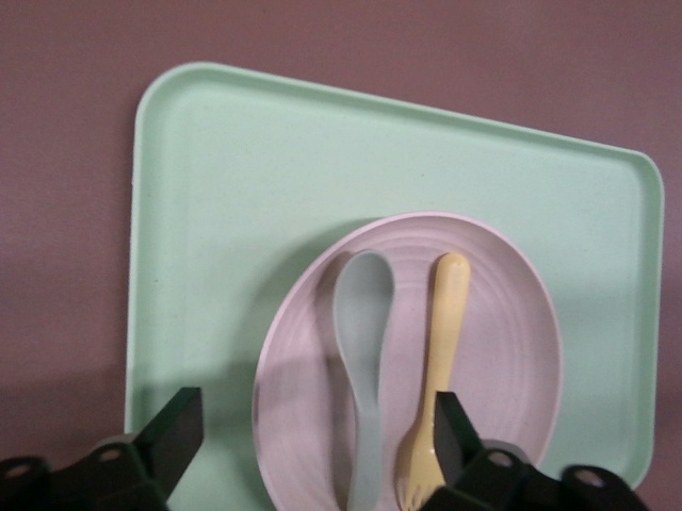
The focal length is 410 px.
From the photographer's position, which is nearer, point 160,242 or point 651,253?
point 160,242

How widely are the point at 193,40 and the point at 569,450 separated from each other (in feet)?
1.169

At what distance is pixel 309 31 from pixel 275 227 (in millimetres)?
110

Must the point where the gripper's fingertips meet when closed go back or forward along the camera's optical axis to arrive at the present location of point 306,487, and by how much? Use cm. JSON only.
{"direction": "forward", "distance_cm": 4.5}

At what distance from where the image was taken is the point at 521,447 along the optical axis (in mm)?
258

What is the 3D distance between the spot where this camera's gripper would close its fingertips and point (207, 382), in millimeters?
69

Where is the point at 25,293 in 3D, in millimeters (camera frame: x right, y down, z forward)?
(-138, 14, 177)

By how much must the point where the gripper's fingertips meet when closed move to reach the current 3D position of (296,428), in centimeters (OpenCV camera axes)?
(-1.4, 2.5, 4.8)

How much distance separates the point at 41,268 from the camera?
17.9cm

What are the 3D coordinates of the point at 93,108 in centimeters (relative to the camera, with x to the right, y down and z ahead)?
(-11.4, -6.9, 18.6)

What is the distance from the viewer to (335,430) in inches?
8.61

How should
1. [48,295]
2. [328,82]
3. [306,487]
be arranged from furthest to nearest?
1. [328,82]
2. [306,487]
3. [48,295]

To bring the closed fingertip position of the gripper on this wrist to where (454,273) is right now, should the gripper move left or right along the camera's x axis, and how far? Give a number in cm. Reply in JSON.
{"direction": "right", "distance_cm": 7.2}

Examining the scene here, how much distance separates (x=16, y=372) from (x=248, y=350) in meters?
0.099

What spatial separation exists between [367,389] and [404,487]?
66 millimetres

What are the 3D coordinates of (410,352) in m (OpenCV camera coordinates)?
(0.038, 0.053, 0.235)

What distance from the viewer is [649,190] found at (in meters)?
0.328

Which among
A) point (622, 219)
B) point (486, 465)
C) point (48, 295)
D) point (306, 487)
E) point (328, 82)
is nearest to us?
point (486, 465)

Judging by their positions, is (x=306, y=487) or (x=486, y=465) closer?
(x=486, y=465)

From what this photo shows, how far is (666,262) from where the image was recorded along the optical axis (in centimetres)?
34.1

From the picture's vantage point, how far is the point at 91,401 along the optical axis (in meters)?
0.187

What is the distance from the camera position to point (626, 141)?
1.060ft

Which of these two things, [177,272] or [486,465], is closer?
[486,465]

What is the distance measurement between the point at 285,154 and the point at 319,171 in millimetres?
20

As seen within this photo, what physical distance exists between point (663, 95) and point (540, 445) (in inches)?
11.86

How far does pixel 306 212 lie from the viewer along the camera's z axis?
0.726 feet

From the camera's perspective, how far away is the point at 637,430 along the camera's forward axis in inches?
12.83
